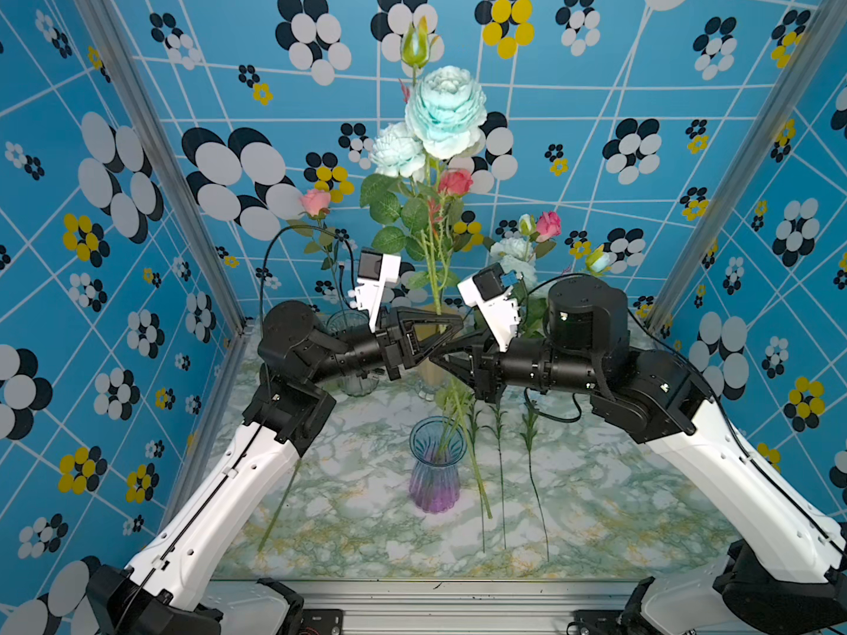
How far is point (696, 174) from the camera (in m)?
0.932
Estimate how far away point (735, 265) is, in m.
0.954
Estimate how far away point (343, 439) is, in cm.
100.1
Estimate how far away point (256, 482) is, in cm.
45.4
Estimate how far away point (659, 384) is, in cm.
40.6
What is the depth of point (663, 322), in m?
1.226
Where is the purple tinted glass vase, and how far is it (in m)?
(435, 486), 0.910 m
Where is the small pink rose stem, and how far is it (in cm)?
(549, 224), 78.8 cm
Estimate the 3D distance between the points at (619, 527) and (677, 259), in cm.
68.1
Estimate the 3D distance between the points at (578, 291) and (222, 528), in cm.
41.9
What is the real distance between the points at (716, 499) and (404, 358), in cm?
34.8
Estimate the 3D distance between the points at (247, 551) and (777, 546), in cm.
82.5
